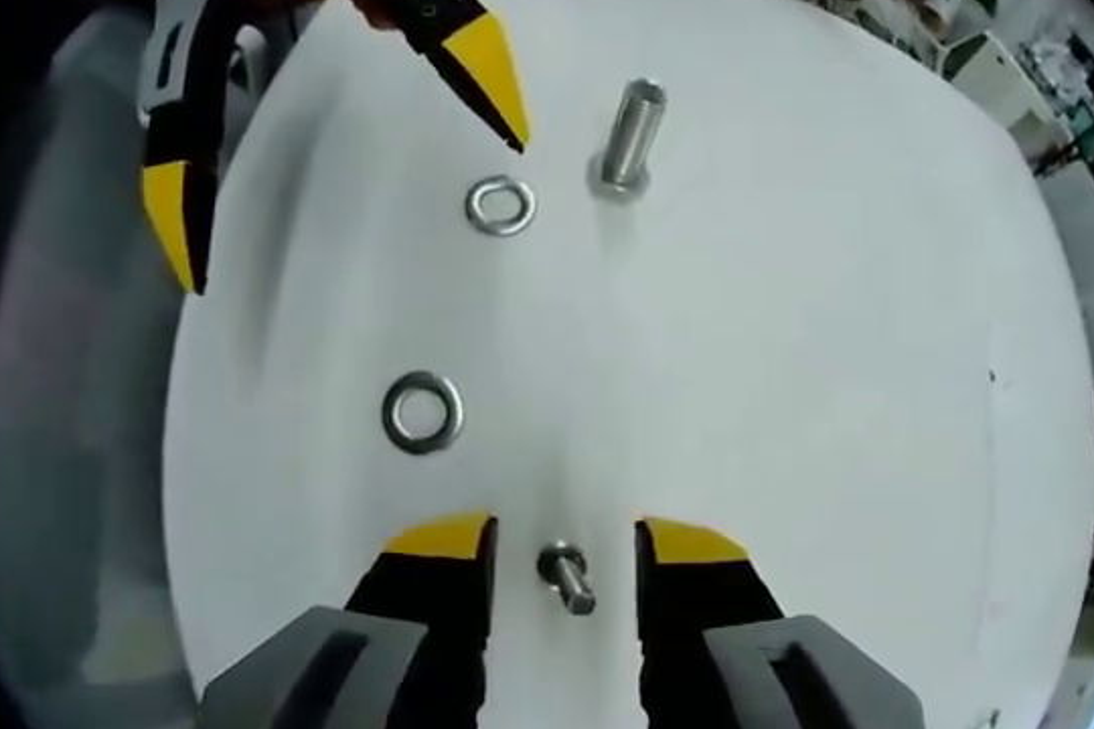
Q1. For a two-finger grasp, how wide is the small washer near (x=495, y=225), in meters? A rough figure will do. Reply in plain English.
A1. Close to 0.03 meters.

